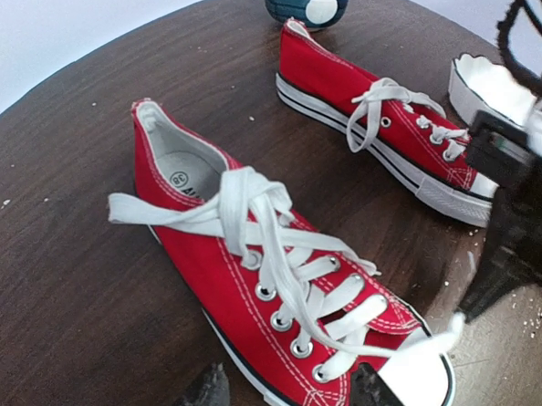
To tow the shoe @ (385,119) toward the nearer side edge of the picture, do you pull it left?
Answer:
no
For a grab at the centre of this view, which way should the robot correct to get the shoe, left or right?
Answer:
right
Where would you grab the white scalloped bowl @ (483,85), its left or right side, to pull it out toward the nearest side edge of the image?
Answer:
right
Where would you grab the white scalloped bowl @ (483,85), its left or right side, to pull it in toward the middle of the image?
Answer:
left
